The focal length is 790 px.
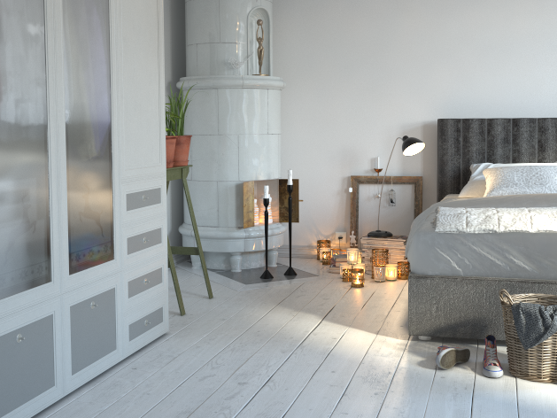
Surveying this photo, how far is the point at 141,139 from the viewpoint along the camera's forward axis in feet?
11.5

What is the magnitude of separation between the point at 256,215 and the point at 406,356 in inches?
88.2

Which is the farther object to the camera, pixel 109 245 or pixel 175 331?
pixel 175 331

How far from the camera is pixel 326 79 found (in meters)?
5.84

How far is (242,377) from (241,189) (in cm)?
232

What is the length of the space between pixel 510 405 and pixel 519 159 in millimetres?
2859

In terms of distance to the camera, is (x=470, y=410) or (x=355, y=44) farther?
(x=355, y=44)

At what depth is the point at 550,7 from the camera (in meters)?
5.37

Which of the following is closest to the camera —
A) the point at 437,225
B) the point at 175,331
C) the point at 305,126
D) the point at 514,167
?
the point at 437,225

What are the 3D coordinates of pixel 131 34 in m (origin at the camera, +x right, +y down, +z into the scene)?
(-0.64, -0.76, 3.38)

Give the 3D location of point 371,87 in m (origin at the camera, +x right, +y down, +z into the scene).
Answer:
(0.69, -0.90, 5.76)

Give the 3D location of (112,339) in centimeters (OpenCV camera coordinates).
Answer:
(-69, 54, 329)

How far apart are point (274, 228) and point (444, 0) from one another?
203 cm

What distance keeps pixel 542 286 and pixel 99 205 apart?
200 cm

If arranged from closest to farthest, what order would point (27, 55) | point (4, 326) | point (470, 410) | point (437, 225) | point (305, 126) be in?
1. point (4, 326)
2. point (470, 410)
3. point (27, 55)
4. point (437, 225)
5. point (305, 126)

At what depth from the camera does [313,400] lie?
9.54 ft

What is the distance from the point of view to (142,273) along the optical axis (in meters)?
3.54

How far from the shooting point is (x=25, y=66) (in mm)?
3325

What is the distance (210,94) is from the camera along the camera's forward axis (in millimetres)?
5290

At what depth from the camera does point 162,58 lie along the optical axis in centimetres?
369

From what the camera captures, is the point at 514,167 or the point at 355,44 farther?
the point at 355,44

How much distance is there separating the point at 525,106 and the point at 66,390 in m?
3.84

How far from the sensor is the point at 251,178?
536cm
